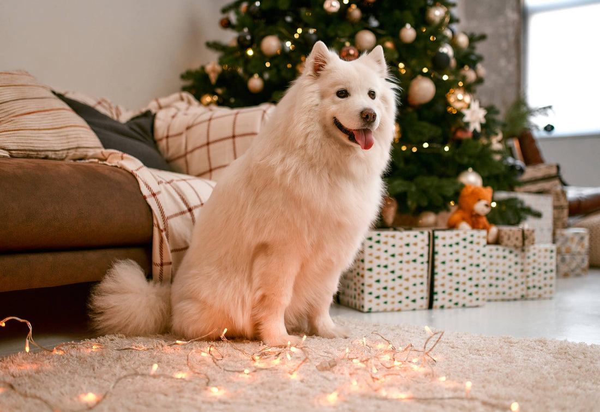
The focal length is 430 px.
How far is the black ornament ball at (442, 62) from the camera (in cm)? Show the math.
Edge pixels: (440, 51), (440, 70)
True size ≈ 11.5 cm
Size in pixels = 70 - 51 = 19 px
Distance = focal length · true size / size in pixels = 430 · 11.5 / 19 = 260.3 cm
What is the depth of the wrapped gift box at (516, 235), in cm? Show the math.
Edge pixels: (497, 236), (534, 237)
True size ≈ 20.9 cm
Size in pixels = √((534 - 497)² + (237 - 236)²) = 37 px
Distance = focal length · true size / size in pixels = 430 · 20.9 / 37 = 242.9 cm
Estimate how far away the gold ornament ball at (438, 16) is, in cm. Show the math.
Edge pixels: (426, 16), (448, 16)
True size ≈ 13.7 cm
Size in pixels = 448 - 426 = 22 px
Distance = focal length · true size / size in pixels = 430 · 13.7 / 22 = 267.8 cm
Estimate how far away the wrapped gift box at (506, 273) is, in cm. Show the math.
Edge pixels: (503, 246), (503, 300)
True size ≈ 31.1 cm
Size in pixels = 300 - 246 = 54 px
Distance = focal length · true size / size in pixels = 430 · 31.1 / 54 = 247.6 cm
